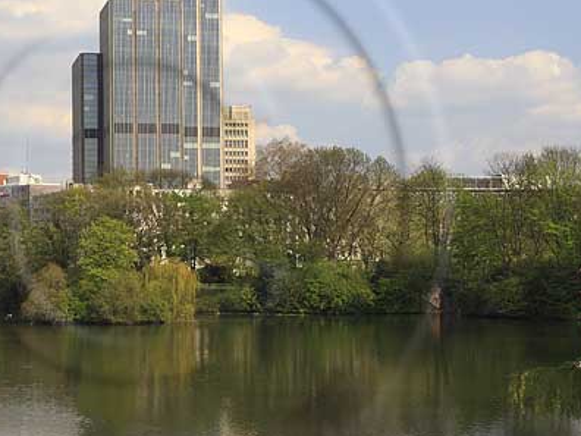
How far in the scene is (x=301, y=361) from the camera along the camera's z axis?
4110 cm

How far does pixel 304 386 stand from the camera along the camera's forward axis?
34.4 metres

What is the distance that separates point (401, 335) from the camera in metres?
51.8

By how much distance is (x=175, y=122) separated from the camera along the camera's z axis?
29.8 metres

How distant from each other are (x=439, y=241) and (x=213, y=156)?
20.8 metres

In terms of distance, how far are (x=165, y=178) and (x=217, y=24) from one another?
140ft

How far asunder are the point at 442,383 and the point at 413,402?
3999mm

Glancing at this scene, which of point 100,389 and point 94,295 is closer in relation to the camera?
point 100,389

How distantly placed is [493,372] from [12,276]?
1268 inches

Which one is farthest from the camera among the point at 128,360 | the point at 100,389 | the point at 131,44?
the point at 128,360

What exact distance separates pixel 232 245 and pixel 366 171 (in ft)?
34.4

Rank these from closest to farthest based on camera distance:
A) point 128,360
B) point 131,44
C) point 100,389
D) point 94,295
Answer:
point 131,44 < point 100,389 < point 128,360 < point 94,295

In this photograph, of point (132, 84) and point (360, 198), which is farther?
point (360, 198)

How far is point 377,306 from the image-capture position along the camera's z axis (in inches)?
2466

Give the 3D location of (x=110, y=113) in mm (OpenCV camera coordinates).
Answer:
(-5038, -2930, 30786)

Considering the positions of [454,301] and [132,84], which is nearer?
[132,84]

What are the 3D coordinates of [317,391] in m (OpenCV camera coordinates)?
(0.75, 5.11, 33.38)

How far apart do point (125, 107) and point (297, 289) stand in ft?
108

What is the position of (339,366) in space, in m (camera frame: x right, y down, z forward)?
(1.67, 5.23, 39.97)

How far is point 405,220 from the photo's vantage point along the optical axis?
56.3 meters

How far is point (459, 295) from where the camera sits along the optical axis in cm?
6047

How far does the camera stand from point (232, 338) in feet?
165

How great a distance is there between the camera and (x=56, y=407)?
2919 centimetres
